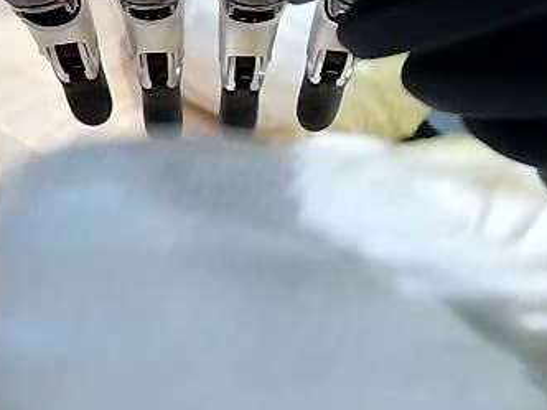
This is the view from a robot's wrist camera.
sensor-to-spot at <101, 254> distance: 14.5 centimetres.
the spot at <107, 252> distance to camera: 14.6 centimetres.
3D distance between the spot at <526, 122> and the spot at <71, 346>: 11.6 centimetres.
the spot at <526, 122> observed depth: 7.9 centimetres.
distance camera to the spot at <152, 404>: 12.9 centimetres.
